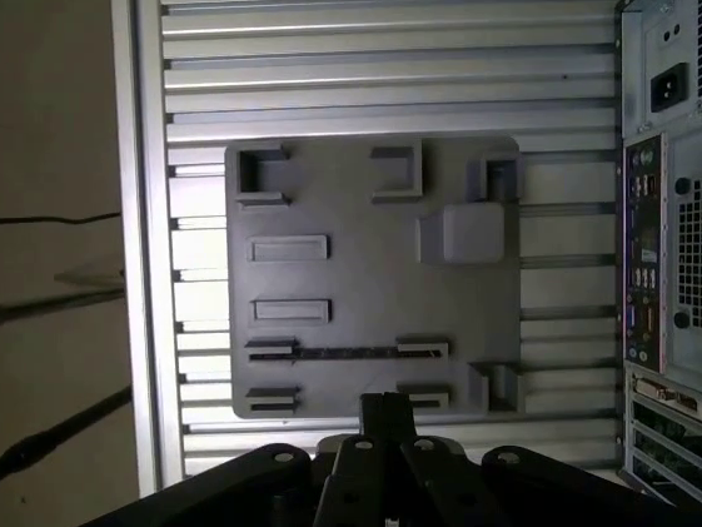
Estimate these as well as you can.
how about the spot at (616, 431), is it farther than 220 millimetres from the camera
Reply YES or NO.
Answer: YES.
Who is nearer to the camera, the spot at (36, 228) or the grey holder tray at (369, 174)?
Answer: grey holder tray at (369, 174)
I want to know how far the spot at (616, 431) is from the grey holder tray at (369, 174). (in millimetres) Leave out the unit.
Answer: 274
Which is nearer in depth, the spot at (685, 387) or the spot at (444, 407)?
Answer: spot at (685, 387)
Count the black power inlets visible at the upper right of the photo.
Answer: One
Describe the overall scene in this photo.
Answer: A flat grey board with raised holders and slots lies on a ribbed metallic surface, seen from above. A computer's rear panel with various ports is visible along the right side, and a black gripper reaches in from the bottom. On the left, beyond a metal edge, dark cables or rods cross a brownish surface.
